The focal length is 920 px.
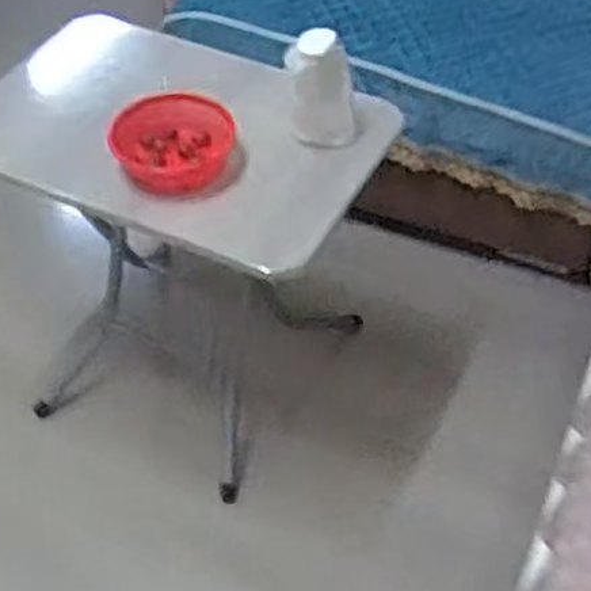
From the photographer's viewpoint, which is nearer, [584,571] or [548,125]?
[584,571]

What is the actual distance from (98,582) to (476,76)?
110.7 cm

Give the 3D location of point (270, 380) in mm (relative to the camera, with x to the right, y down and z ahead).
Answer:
(-44, 152, 1602)

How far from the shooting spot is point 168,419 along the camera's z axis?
1592 mm

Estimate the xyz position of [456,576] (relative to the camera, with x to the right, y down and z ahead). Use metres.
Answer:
(0.252, 0.443, 1.400)

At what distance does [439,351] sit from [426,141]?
0.467 m

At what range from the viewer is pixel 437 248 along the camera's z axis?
1919 millimetres

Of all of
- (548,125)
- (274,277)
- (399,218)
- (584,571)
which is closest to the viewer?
(584,571)

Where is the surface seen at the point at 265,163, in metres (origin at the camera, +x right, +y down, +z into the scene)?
(-0.042, -0.179, 1.298)

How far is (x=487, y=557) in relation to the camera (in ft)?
4.545

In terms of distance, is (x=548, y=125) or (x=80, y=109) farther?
(x=548, y=125)

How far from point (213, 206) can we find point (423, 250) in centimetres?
76.7

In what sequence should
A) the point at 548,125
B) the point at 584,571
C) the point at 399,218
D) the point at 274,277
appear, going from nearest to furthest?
the point at 584,571
the point at 274,277
the point at 548,125
the point at 399,218

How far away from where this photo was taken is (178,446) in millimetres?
1579

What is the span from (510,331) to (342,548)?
0.655 meters

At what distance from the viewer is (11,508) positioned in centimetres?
157.6

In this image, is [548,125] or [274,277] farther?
[548,125]

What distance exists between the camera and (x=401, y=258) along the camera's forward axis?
1.953 m

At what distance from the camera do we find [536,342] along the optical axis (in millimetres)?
1890

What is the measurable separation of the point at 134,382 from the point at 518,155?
792mm

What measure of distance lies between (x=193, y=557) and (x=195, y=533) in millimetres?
41

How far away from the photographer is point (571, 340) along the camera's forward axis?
1.839m

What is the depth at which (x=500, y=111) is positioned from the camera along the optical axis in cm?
163.3
